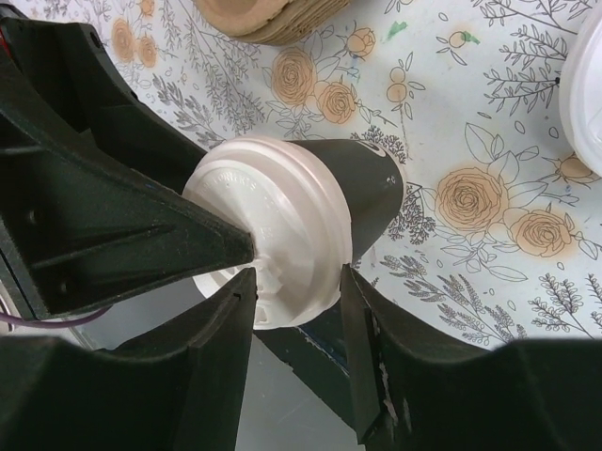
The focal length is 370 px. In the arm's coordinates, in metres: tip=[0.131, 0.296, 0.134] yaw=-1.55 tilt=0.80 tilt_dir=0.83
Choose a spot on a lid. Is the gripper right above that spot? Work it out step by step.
Lid: at (264, 185)
Where the gripper would land: (297, 277)
Error right in the image: about -0.015 m
Error up in the image: about 0.036 m
Image right, in the arm's axes = (cos(yaw), sin(yaw)) = (cos(-1.55), sin(-1.55)) = (0.021, -1.000)
Image up, in the arm's axes = (-sin(yaw), cos(yaw)) = (1.000, 0.021)
Move = error right * image right + error up * image up = -0.015 * (0.021, -1.000) + 0.036 * (1.000, 0.021) = (0.036, 0.016) m
Goal = tip + move = (0.131, 0.296) + (0.036, 0.016) = (0.167, 0.312) m
Length of the move = sqrt(0.036^2 + 0.016^2) = 0.039 m
Lined up (within 0.02 m)? 0.039 >= 0.02, so no
